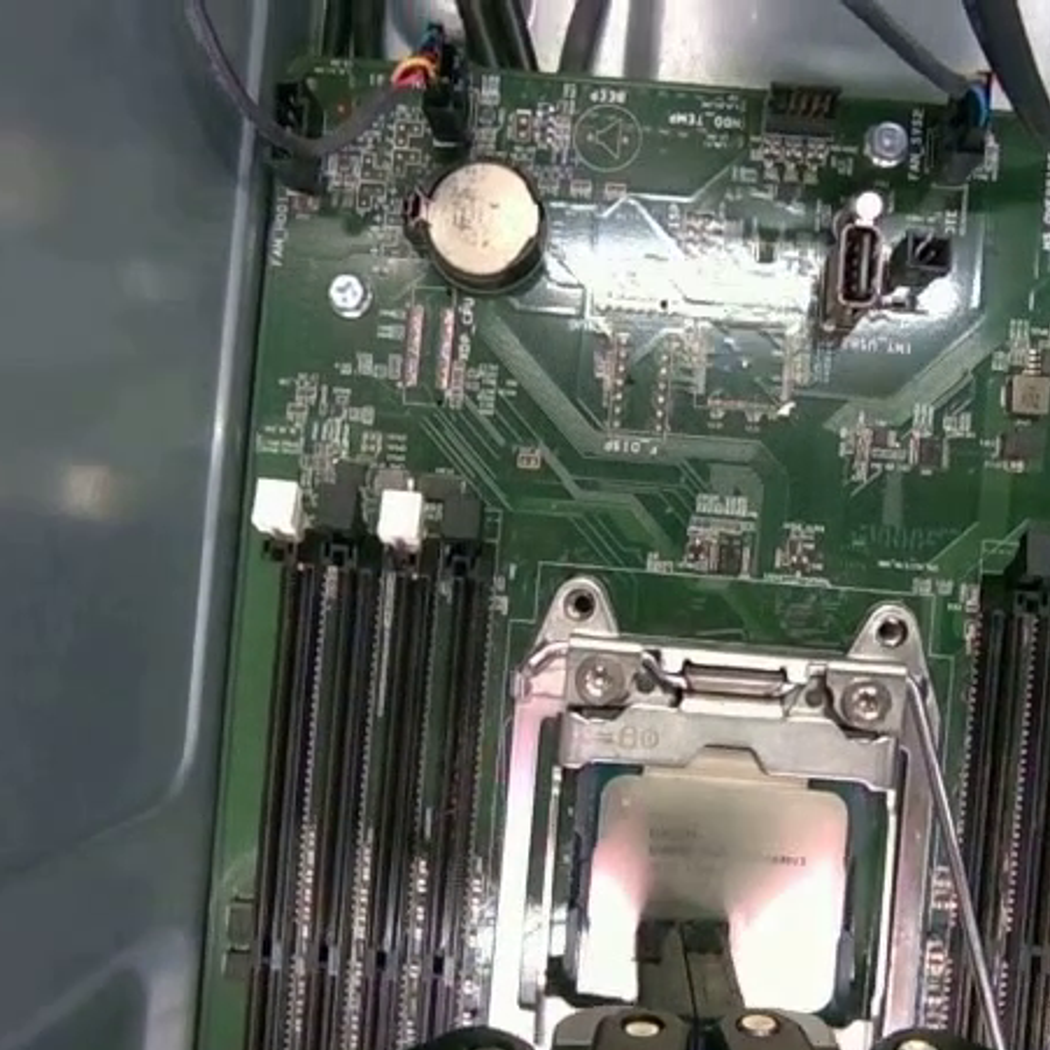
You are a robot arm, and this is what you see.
Prompt: Determine whether the round silver coin battery is wider than 4 centimeters.
a) No b) Yes
Response: a

Prompt: Tell me how far into the scene the green motherboard sits, measured from the camera.
a) 10 centimeters b) 17 centimeters c) 6 centimeters
Response: b

Prompt: What's the z-distance of the round silver coin battery from the camera?
a) 16 centimeters b) 30 centimeters
Response: a

Prompt: If you measured straight from the green motherboard at pixel (655,445) to the round silver coin battery at pixel (473,215) with a ruler, what would you get?
a) 5 centimeters b) 36 centimeters c) 10 centimeters d) 19 centimeters
Response: a

